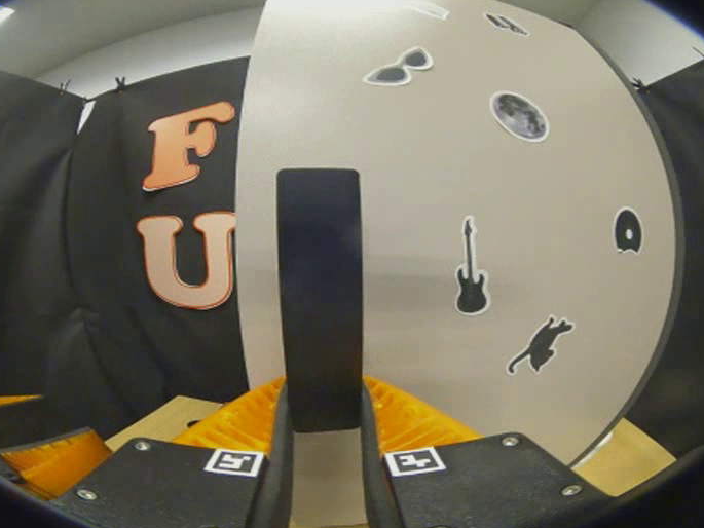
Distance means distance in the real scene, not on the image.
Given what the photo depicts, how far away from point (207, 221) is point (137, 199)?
201mm

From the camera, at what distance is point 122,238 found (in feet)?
2.12

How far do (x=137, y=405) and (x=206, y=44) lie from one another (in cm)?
164.3

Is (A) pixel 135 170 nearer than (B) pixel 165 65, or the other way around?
(A) pixel 135 170

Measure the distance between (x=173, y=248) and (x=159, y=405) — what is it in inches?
20.65

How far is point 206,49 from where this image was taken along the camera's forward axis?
104.1 centimetres

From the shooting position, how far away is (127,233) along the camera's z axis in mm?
647

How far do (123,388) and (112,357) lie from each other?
0.396 feet

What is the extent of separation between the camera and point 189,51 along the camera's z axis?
1.03m

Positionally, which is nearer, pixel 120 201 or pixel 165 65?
pixel 120 201

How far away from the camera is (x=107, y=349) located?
0.68 metres

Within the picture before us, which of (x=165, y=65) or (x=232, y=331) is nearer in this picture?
(x=232, y=331)

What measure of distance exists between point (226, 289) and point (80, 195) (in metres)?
0.50

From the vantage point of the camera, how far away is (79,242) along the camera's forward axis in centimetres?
62.7

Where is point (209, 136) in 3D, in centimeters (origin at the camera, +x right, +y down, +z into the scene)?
(-33.7, -34.8, 67.1)

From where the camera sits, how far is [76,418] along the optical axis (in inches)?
26.24

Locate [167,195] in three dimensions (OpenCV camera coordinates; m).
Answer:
(-0.435, -0.183, 0.667)

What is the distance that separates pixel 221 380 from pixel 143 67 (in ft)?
5.01

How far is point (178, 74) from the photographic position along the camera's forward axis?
642 mm

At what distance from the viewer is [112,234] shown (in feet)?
2.10

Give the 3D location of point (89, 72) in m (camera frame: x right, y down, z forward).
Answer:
(-1.312, -1.115, 0.959)
